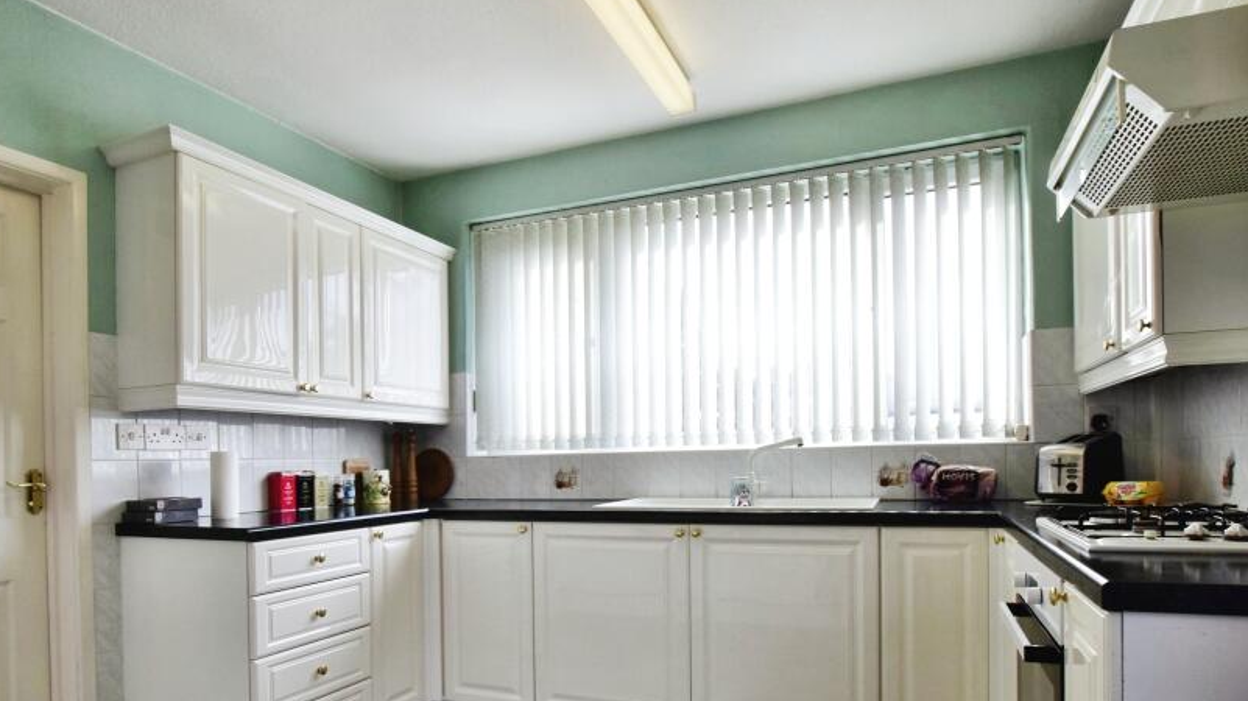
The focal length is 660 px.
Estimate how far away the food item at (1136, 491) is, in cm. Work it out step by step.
Edge pixels: (1102, 493), (1163, 493)
True size ~ 18.7 cm
Apparent size = 1163 - 1102 = 61 px
Depth = focal length * true size / apparent size = 660 * 18.7 / 61 = 202.3 cm
